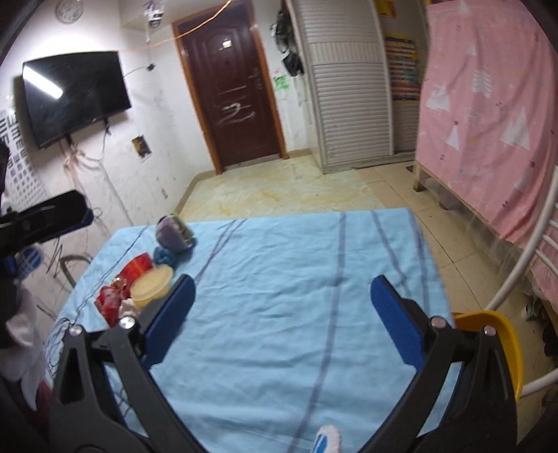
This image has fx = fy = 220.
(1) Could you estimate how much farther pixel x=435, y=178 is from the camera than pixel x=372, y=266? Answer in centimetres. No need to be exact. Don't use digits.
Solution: one hundred two centimetres
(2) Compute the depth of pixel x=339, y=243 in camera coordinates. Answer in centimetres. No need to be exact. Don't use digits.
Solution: twenty-five centimetres
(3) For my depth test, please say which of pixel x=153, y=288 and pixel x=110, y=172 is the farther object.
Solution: pixel x=110, y=172
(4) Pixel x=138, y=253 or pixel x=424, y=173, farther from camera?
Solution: pixel x=424, y=173
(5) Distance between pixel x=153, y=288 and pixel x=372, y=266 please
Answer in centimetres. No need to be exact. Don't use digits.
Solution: twenty-four centimetres
